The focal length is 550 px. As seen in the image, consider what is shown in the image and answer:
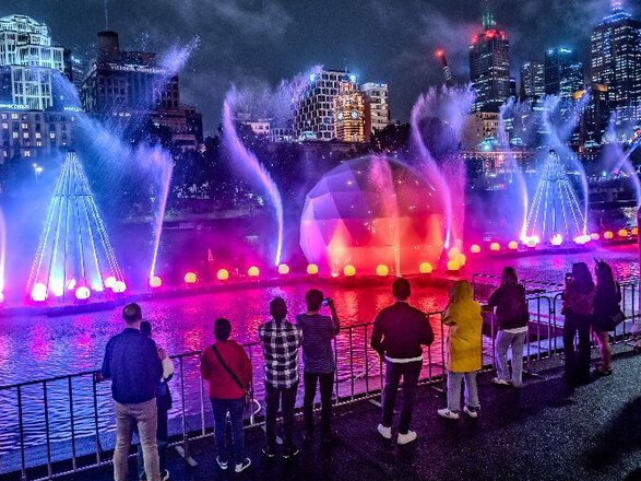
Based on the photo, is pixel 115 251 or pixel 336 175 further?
pixel 115 251

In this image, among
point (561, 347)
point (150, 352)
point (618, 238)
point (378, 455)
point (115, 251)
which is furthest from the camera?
point (115, 251)

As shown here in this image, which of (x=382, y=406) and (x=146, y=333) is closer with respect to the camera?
(x=146, y=333)

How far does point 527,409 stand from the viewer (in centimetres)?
827

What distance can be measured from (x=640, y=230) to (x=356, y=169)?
12028 millimetres

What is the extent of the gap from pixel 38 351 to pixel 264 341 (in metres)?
9.84

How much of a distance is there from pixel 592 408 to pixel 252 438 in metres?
4.77

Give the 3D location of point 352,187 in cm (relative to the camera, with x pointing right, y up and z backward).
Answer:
(125, 218, -2274)

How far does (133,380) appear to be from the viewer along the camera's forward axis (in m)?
5.47

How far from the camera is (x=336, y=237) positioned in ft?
74.7

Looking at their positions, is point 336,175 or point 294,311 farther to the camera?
point 336,175

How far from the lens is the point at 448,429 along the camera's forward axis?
7621 mm

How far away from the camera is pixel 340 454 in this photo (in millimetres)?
6867

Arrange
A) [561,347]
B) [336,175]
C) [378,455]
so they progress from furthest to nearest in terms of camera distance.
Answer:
[336,175], [561,347], [378,455]

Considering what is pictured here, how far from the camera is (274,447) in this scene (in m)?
6.71

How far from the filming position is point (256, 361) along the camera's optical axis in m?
11.7

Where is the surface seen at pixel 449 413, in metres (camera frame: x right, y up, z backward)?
(1.73, -2.36, -7.87)

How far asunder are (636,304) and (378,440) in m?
11.9

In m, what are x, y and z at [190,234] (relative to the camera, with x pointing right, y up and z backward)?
(-13.73, 0.62, -56.79)

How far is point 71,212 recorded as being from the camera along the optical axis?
42.6 metres

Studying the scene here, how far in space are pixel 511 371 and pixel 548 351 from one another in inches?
80.6

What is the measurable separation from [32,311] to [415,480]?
15566 mm

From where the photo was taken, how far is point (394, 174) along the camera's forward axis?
23.0 meters
